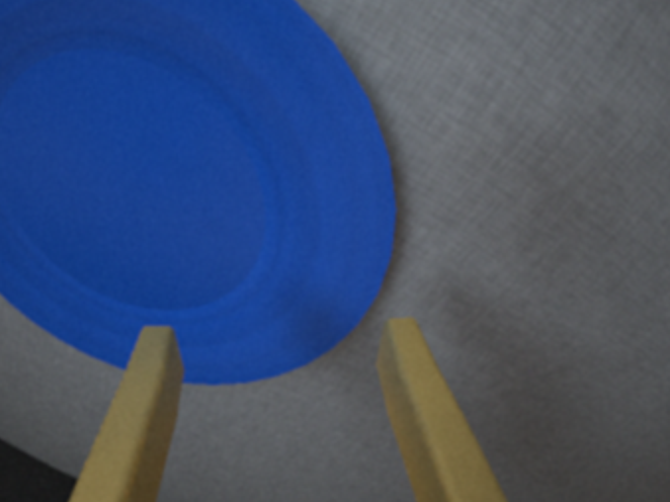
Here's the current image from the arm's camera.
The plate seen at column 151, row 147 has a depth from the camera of 188 millimeters.
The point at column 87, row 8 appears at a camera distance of 142 millimeters.
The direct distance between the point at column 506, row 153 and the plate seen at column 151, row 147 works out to 151 millimeters.
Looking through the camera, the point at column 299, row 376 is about 291 millimeters away.
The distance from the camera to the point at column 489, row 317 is 239 millimeters.
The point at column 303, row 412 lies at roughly 320 millimeters from the camera.
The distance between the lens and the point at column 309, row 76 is 152 millimeters.
